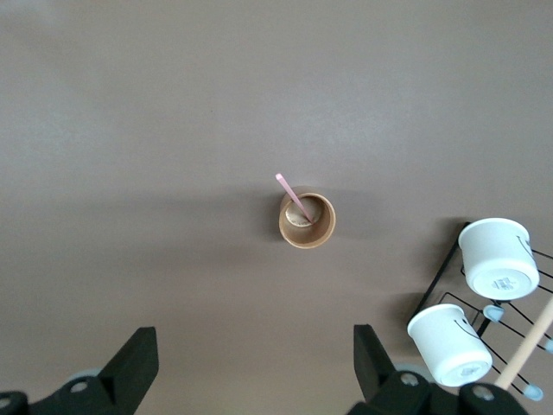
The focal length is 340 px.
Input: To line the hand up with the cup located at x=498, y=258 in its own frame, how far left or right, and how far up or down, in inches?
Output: 12.2 to the right, 1.6 down
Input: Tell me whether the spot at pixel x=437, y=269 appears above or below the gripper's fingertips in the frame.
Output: above
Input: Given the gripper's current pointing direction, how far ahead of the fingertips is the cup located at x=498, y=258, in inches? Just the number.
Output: 10.9
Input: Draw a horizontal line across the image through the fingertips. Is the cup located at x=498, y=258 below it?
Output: no
